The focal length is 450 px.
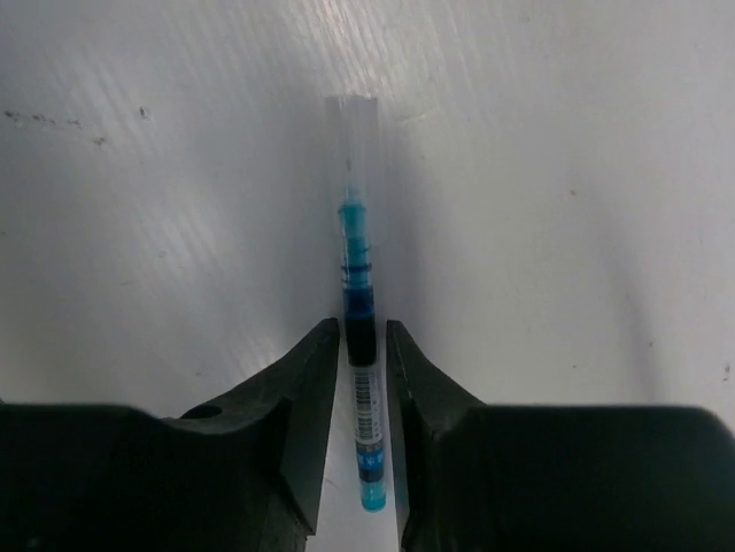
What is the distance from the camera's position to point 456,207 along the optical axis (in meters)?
0.140

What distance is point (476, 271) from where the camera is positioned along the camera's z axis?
14.6 cm

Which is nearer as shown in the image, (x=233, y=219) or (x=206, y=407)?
(x=206, y=407)

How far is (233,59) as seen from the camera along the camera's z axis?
12.4cm

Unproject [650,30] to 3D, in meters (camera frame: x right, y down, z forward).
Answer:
(0.080, -0.071, 0.131)

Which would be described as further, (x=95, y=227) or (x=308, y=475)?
(x=95, y=227)

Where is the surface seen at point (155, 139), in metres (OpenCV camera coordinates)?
(-0.064, -0.038, 0.129)

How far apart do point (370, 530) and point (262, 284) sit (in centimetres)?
10.6

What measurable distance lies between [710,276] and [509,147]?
86mm

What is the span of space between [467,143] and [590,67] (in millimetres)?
42

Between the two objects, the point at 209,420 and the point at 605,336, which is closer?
the point at 209,420

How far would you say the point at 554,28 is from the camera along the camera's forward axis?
5.05 inches

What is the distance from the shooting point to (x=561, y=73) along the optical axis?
132mm

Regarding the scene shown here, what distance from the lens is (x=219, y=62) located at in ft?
0.408

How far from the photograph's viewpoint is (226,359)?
0.149m

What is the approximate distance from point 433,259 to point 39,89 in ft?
0.402

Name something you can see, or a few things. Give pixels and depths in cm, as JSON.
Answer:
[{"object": "thin blue pen", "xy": [357, 301], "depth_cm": 14.1}]

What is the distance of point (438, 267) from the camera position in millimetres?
145
